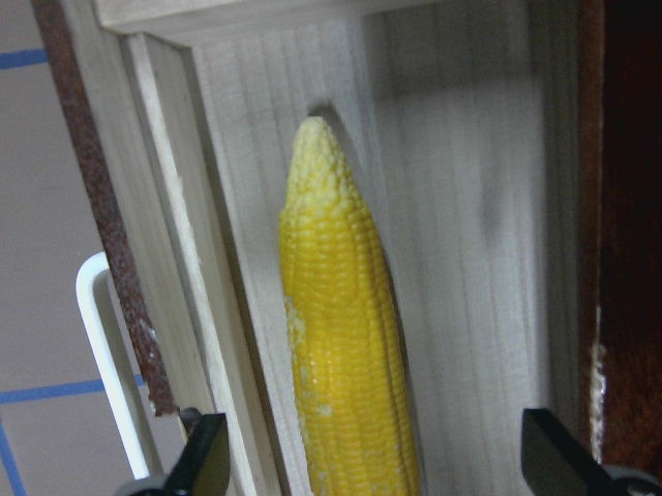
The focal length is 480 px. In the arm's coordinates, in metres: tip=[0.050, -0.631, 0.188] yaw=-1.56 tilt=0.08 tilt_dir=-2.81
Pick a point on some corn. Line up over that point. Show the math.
Corn: pixel (347, 342)
Going straight down, the gripper lands at: (364, 382)
Gap right in the picture ≈ -0.006 m
Gap up in the picture ≈ 0.016 m
Picture right, in the arm's axes = (cos(yaw), sin(yaw)) = (cos(-1.56), sin(-1.56)) = (0.011, -1.000)
Picture up, in the arm's axes = (-sin(yaw), cos(yaw)) = (1.000, 0.011)
Move = gap right · picture right + gap up · picture up = -0.006 · (0.011, -1.000) + 0.016 · (1.000, 0.011) = (0.016, 0.006) m
Goal = tip + move = (0.050, -0.631) + (0.016, 0.006) = (0.066, -0.625) m
Distance to move = √(0.016² + 0.006²) = 0.017 m
Lined up already (within 0.02 m)? 0.017 < 0.02, so yes
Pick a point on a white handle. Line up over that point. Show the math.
White handle: pixel (104, 352)
Going straight down, the gripper lands at: (364, 382)
Gap right in the picture ≈ -0.106 m
Gap up in the picture ≈ 0.009 m
Picture right, in the arm's axes = (cos(yaw), sin(yaw)) = (cos(-1.56), sin(-1.56)) = (0.011, -1.000)
Picture up, in the arm's axes = (-sin(yaw), cos(yaw)) = (1.000, 0.011)
Move = gap right · picture right + gap up · picture up = -0.106 · (0.011, -1.000) + 0.009 · (1.000, 0.011) = (0.008, 0.106) m
Goal = tip + move = (0.050, -0.631) + (0.008, 0.106) = (0.058, -0.525) m
Distance to move = √(0.008² + 0.106²) = 0.106 m
Lined up already (within 0.02 m)? 0.106 ≥ 0.02, so no
